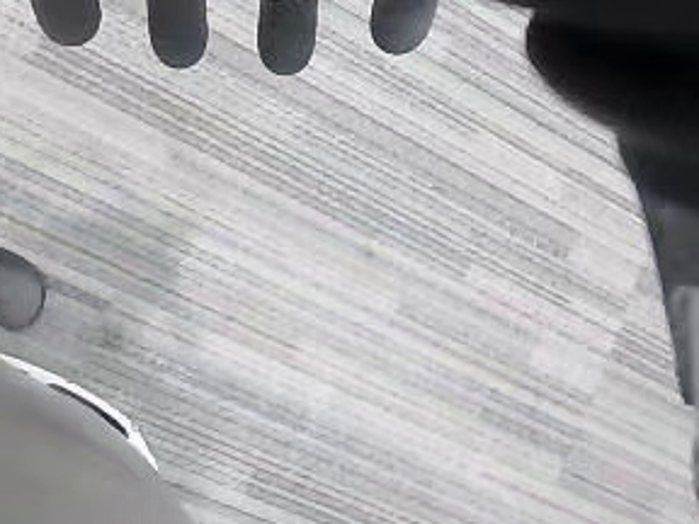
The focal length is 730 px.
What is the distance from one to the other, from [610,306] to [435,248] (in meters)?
0.201

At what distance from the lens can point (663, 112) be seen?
0.068m

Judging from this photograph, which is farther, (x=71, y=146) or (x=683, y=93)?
(x=71, y=146)

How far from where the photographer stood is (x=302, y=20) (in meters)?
0.172

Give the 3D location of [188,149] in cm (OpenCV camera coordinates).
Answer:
(-13.4, -9.4, 59.6)

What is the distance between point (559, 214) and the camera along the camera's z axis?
73.2cm

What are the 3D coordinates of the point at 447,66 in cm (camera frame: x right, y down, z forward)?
(8.8, -17.8, 67.6)

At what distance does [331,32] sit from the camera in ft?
2.082

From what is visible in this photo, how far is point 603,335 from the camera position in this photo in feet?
2.510

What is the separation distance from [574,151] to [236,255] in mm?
343

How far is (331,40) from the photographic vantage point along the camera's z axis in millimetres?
635

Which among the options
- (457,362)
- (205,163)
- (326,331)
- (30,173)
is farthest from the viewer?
(457,362)

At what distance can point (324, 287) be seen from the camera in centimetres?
65.0

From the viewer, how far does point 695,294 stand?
80mm

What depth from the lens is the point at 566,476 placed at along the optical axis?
2.493 feet

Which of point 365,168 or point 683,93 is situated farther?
point 365,168

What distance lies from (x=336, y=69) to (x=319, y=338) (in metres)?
0.237

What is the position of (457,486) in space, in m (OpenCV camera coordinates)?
(0.098, 0.209, 0.713)

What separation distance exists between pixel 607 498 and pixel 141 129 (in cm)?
57.9

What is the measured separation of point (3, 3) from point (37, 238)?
0.609 ft

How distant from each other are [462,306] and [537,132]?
18.0cm

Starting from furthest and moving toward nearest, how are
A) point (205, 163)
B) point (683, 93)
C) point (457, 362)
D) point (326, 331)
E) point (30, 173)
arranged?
point (457, 362)
point (326, 331)
point (205, 163)
point (30, 173)
point (683, 93)
